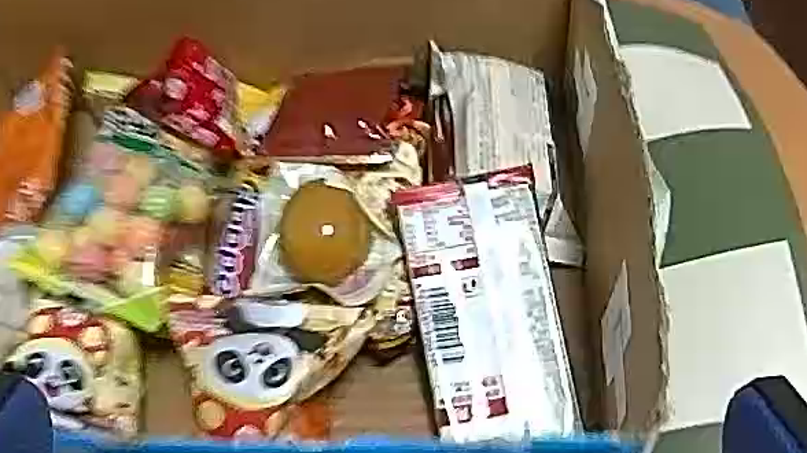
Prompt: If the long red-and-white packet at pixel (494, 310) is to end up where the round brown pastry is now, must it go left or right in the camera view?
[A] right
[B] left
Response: [B] left

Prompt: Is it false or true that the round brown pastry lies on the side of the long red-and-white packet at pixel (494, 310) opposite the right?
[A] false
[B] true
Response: [B] true

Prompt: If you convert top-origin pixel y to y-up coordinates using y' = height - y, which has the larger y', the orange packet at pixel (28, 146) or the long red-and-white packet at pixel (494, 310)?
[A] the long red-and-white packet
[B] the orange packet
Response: [B] the orange packet

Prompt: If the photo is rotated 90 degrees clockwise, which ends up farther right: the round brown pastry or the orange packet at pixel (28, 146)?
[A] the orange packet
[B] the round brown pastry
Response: [A] the orange packet

